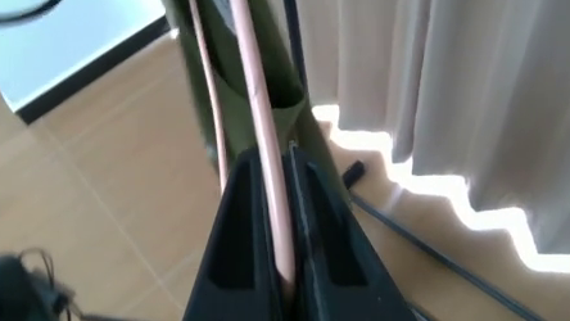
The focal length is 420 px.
**Question:** Which of these is closer to the viewer: pixel 506,161 or pixel 69,199?
**Answer:** pixel 506,161

**Question:** Find the depth of pixel 510,140. [mm]
**Answer:** 889

**Question:** Tell me which of pixel 168,202 and pixel 548,85 is more distant from the lens.
**Answer:** pixel 168,202

**Question:** Next, the distance between pixel 406,224 and pixel 71,251. [mm]
**Answer:** 1041

**Question:** I'm wondering how far pixel 548,85 is from pixel 506,161. [mm]
**Answer:** 226

**Question:** Estimate depth: pixel 71,251. [mm]
**Answer:** 1304

**Question:** In the actual world, pixel 510,140 is how far from pixel 168,202, in mm?
**Answer:** 957

